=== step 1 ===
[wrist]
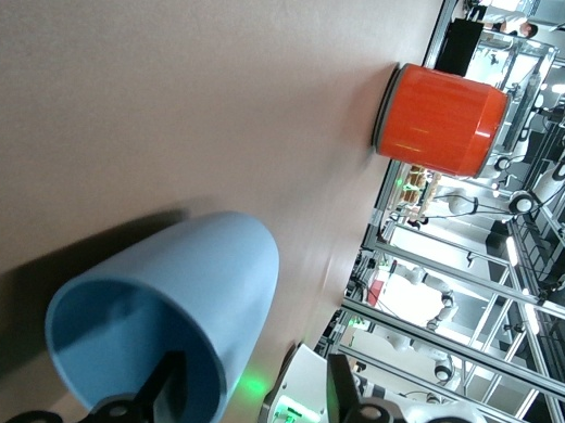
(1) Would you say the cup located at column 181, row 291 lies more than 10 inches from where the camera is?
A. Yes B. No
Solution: B
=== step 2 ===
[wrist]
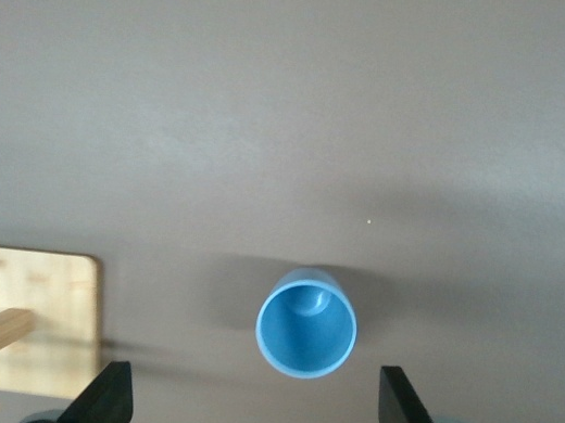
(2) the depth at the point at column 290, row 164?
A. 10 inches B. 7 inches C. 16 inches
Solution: C
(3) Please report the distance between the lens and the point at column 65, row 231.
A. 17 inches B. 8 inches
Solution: A
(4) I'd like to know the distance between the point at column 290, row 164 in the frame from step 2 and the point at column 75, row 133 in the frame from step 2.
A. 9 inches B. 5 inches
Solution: A
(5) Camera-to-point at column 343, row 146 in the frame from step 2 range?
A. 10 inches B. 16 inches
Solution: B
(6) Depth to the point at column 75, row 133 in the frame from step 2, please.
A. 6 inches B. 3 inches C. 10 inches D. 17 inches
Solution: D
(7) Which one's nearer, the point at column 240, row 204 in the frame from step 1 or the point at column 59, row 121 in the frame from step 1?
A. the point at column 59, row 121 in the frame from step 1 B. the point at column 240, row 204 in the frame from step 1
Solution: A
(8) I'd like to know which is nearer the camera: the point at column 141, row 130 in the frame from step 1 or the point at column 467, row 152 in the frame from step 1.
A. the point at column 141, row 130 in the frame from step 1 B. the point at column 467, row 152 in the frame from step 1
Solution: A
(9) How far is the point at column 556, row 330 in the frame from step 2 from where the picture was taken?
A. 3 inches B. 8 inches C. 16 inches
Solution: C
